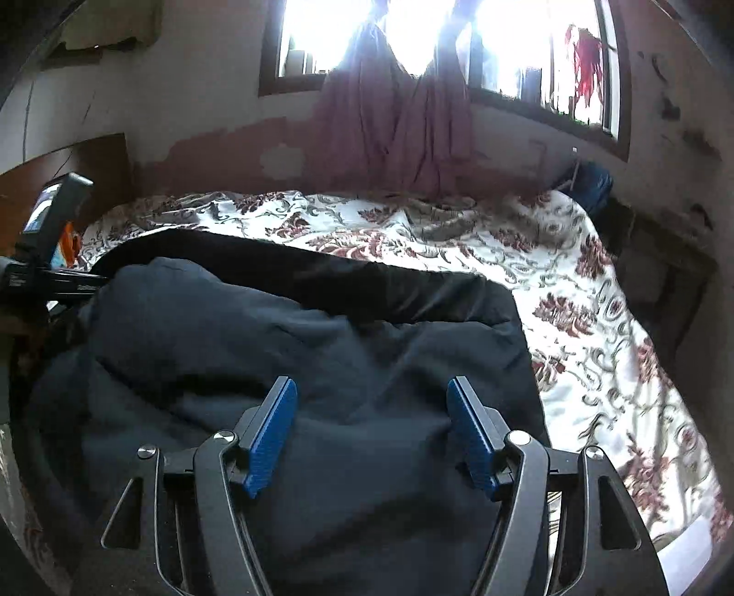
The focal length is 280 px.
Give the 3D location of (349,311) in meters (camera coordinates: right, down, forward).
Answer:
(-0.013, 0.001, 0.179)

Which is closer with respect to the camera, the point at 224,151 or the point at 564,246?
the point at 564,246

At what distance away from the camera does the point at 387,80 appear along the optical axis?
32.31 inches

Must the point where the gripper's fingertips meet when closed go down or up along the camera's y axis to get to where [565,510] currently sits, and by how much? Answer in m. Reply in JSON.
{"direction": "down", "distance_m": 0.021}

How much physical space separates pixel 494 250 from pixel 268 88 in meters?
1.13

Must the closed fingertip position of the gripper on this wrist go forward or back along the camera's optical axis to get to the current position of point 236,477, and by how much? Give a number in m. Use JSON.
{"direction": "back", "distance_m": 0.068}

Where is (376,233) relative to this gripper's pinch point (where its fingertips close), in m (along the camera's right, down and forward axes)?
(0.010, -0.166, 0.347)

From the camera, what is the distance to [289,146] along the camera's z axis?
103.3cm

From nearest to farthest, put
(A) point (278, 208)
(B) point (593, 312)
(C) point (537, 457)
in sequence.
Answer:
(C) point (537, 457), (B) point (593, 312), (A) point (278, 208)

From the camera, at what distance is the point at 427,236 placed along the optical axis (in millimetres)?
740

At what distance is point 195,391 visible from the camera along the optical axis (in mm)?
125

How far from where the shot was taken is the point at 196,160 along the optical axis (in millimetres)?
1061

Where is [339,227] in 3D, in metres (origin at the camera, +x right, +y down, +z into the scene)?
(-0.080, -0.216, 0.730)

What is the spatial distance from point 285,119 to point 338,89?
0.26 metres

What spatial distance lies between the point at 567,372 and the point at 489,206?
2.768ft

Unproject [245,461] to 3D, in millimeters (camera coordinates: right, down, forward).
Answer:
(-35, 43, 67)

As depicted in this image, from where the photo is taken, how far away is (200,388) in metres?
0.13

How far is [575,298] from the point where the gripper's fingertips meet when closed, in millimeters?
637

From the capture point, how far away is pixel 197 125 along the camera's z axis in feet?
3.17

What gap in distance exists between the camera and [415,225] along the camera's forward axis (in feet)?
2.53

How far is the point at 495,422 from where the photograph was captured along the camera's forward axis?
82mm

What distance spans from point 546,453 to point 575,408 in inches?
11.37

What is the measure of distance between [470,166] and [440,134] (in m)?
0.18

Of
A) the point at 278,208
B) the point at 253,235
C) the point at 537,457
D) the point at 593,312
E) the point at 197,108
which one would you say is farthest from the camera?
the point at 197,108

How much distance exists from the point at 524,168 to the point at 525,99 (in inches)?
13.18

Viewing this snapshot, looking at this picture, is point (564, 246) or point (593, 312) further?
point (564, 246)

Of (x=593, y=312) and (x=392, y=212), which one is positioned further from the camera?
(x=392, y=212)
